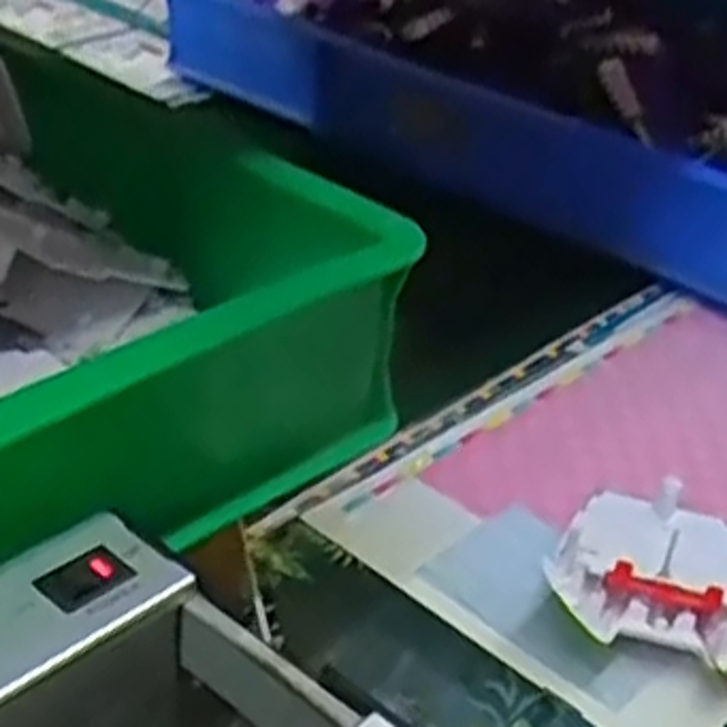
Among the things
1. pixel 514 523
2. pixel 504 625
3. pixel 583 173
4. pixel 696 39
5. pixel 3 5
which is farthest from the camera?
pixel 3 5

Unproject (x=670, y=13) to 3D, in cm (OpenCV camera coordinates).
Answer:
(23.5, -26.6, 96.2)

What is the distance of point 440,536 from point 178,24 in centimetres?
54.2

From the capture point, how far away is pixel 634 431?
0.624m

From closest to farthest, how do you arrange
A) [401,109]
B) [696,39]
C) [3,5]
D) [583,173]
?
[583,173]
[401,109]
[696,39]
[3,5]

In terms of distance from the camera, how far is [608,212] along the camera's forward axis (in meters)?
0.744

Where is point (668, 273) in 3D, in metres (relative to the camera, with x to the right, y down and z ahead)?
(0.180, -0.053, 0.734)

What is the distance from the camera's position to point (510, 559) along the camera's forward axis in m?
0.535

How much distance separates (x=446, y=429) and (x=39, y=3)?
67.3cm

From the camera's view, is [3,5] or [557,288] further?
[3,5]

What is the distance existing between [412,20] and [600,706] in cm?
56.5

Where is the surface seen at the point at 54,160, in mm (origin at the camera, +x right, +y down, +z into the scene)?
(-127, -83, 535)

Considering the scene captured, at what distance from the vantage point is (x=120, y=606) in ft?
0.993

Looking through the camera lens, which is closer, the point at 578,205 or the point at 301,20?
the point at 578,205

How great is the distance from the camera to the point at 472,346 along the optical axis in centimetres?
90.6

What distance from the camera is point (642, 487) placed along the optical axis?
0.574 metres

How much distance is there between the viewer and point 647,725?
0.456 m

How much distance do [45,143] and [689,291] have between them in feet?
1.232

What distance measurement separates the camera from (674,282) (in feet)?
2.393

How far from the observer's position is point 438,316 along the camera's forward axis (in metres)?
0.908

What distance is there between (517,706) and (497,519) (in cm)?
10.9

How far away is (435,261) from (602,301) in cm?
13.9

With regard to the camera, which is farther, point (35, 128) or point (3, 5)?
point (3, 5)
